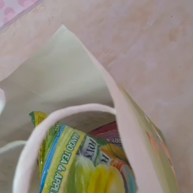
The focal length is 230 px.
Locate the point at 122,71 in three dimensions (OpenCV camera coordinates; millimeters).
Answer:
(41, -40, 443)

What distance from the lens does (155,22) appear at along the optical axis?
1.481 feet

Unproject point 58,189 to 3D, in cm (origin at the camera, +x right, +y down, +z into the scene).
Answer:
(-2.6, 6.0, 15.2)

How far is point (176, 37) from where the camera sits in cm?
42.5

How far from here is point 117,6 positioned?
49.9cm

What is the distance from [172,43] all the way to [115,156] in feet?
0.930

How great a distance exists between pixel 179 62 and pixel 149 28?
0.083 meters

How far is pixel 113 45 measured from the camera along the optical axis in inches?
18.52

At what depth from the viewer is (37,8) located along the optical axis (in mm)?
609

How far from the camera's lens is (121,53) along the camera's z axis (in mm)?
457

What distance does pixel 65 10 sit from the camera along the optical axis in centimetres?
55.9

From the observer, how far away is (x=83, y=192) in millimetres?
159

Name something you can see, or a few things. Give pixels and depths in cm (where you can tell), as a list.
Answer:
- green-yellow snack [91, 187]: 16.3 cm
- white handle [20, 187]
